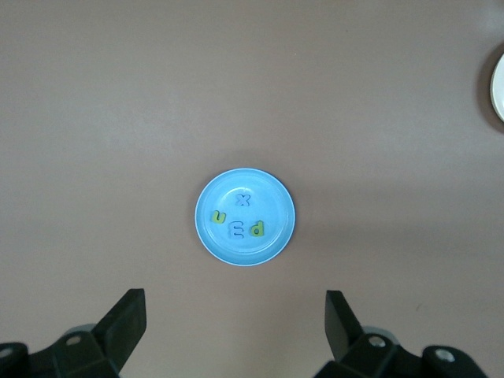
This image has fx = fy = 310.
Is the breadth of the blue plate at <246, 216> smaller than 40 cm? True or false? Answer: true
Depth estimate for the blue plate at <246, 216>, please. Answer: 24.8 in
